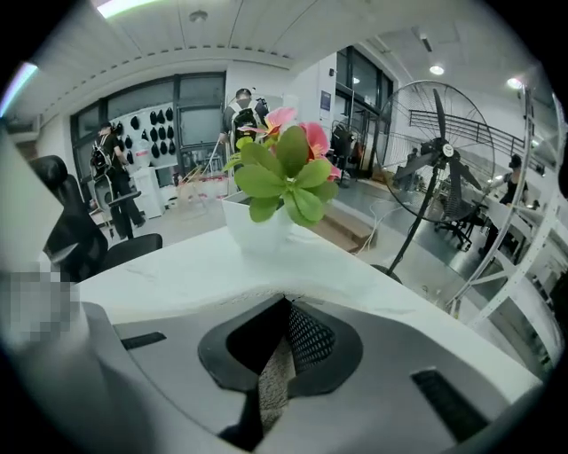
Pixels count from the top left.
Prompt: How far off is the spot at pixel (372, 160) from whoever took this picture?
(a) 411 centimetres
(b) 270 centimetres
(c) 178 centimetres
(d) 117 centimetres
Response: (a)

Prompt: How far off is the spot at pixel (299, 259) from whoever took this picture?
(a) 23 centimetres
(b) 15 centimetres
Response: (b)

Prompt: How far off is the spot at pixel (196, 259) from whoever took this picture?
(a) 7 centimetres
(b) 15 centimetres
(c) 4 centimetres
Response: (b)

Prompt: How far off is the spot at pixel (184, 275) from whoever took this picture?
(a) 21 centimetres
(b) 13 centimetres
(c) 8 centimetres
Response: (b)

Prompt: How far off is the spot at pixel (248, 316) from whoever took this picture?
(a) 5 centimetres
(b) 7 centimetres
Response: (b)

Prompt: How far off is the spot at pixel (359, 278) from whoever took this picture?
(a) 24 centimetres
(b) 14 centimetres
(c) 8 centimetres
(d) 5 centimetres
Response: (b)

